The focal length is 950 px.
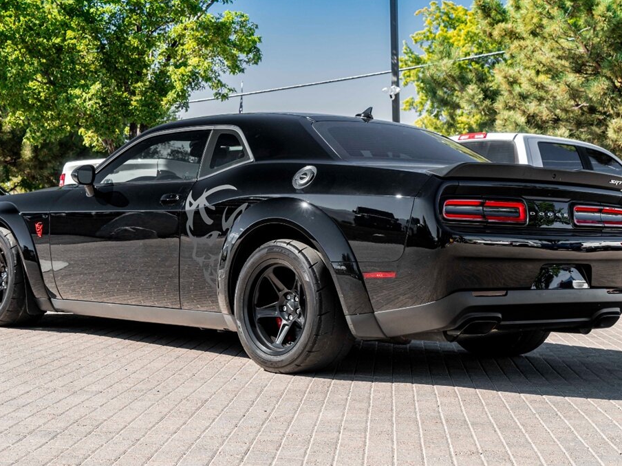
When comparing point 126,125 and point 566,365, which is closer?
point 566,365

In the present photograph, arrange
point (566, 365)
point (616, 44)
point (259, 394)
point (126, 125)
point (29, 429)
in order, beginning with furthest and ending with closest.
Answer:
point (126, 125) > point (616, 44) > point (566, 365) > point (259, 394) > point (29, 429)

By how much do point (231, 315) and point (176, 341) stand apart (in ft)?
4.62

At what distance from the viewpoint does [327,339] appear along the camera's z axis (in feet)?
17.5

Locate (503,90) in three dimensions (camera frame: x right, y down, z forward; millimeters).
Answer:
(4700, -3490, 23337)

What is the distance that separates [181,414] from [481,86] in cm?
2385

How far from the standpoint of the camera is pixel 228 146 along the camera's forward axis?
6.20 metres

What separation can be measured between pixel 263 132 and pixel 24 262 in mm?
2502

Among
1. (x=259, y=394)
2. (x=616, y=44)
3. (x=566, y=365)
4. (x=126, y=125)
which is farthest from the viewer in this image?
(x=126, y=125)

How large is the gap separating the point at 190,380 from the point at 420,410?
1.48 meters

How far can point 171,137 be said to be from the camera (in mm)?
6679

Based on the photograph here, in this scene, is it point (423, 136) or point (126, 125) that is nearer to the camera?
point (423, 136)

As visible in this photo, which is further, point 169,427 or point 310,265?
point 310,265

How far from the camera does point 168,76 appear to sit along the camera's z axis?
25134 mm

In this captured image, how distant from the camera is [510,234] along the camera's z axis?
16.5 feet

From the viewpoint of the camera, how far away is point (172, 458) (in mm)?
3764

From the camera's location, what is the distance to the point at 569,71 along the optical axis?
21.5 metres

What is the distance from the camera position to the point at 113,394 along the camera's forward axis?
5046 mm

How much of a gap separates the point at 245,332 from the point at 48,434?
5.82 ft

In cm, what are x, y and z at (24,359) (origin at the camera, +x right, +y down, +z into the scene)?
(-186, 82, 618)

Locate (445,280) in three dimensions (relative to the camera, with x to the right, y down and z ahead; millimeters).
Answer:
(692, 246, 4912)

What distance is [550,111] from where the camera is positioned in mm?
21657

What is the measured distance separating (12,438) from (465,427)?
2.00m
